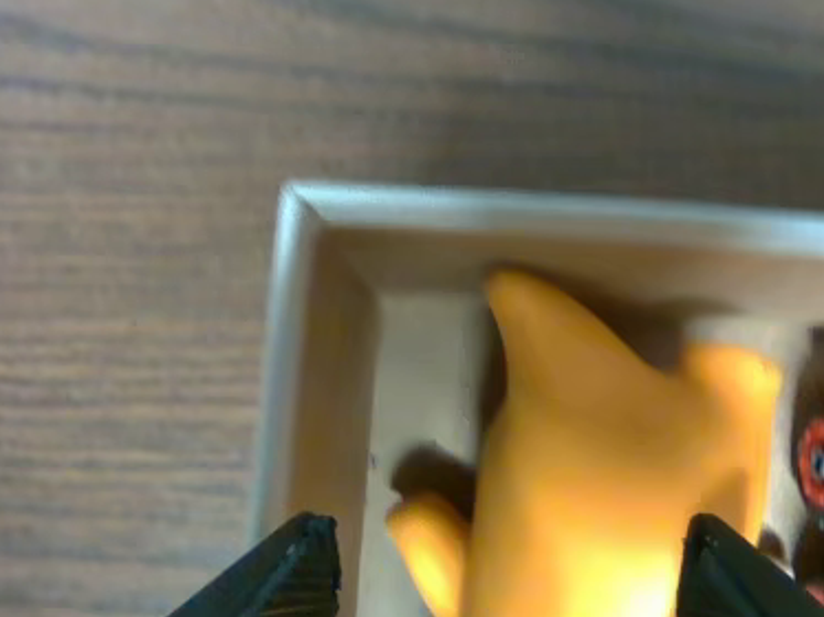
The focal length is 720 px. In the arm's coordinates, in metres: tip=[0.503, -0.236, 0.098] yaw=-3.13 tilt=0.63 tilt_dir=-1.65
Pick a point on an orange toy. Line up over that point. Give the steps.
Orange toy: at (629, 444)
Spot straight below the gripper: (473, 510)
Error right in the picture ≈ 0.028 m
Error up in the picture ≈ 0.014 m
Picture right, in the arm's axes = (cos(yaw), sin(yaw)) = (cos(-3.13), sin(-3.13)) = (-1.000, -0.012)
Picture up, in the arm's axes = (-sin(yaw), cos(yaw)) = (0.012, -1.000)
Move = error right × picture right + error up × picture up = 0.028 × (-1.000, -0.012) + 0.014 × (0.012, -1.000) = (-0.028, -0.014) m
Goal = tip + move = (0.503, -0.236) + (-0.028, -0.014) = (0.475, -0.250) m
Distance to move = √((-0.028)² + (-0.014)²) = 0.031 m
Lined up before moving (within 0.02 m)? 0.031 ≥ 0.02, so no
